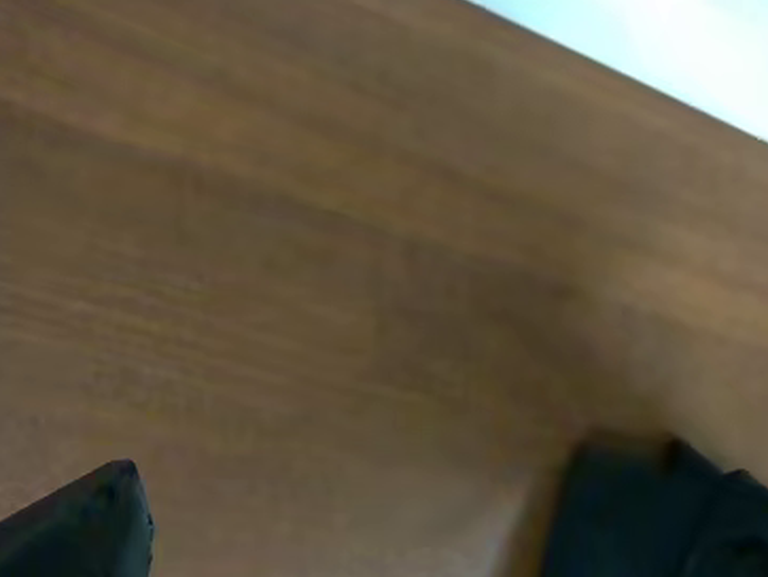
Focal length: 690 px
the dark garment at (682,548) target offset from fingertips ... 11.7 cm right; 27.1 cm down; 22.3 cm forward
